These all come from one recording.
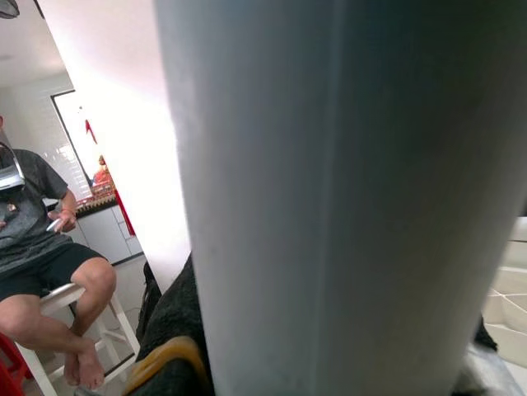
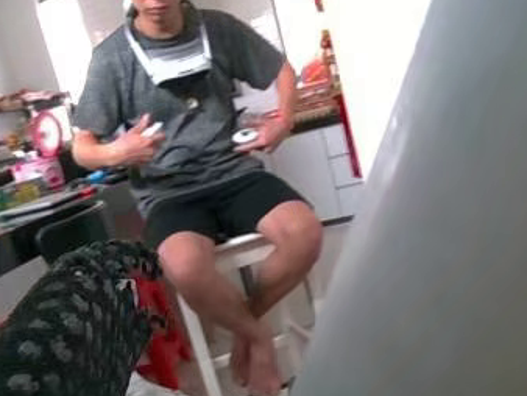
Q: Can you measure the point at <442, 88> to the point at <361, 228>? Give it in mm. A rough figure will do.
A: 15 mm
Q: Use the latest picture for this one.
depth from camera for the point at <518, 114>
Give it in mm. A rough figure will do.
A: 48 mm
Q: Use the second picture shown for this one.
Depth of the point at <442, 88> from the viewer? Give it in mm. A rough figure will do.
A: 54 mm
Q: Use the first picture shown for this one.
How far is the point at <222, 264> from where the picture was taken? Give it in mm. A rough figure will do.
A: 61 mm
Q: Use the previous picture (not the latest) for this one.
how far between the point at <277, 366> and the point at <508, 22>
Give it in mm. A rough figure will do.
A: 64 mm
